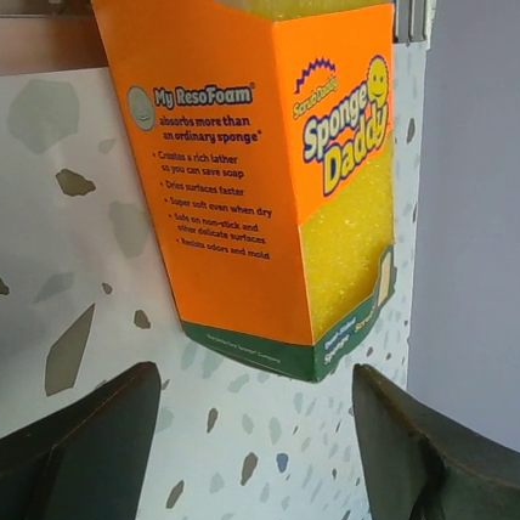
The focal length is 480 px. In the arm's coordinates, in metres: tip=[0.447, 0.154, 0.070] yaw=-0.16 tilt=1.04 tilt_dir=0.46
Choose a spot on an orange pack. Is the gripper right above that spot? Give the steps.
Orange pack: at (254, 116)
Going straight down, the gripper lands at: (132, 330)
Offset right in the picture ≈ 0.002 m
Offset up in the picture ≈ 0.075 m
Picture right, in the arm's axes = (cos(yaw), sin(yaw)) = (cos(-0.16), sin(-0.16)) = (0.987, -0.159)
Picture up, in the arm's axes = (-sin(yaw), cos(yaw)) = (0.159, 0.987)
Move = offset right · picture right + offset up · picture up = 0.002 · (0.987, -0.159) + 0.075 · (0.159, 0.987) = (0.014, 0.074) m
New position = tip + move = (0.447, 0.154) + (0.014, 0.074) = (0.461, 0.228) m
Length of the move = √(0.014² + 0.074²) = 0.075 m
Lined up (within 0.02 m)? 0.075 ≥ 0.02, so no
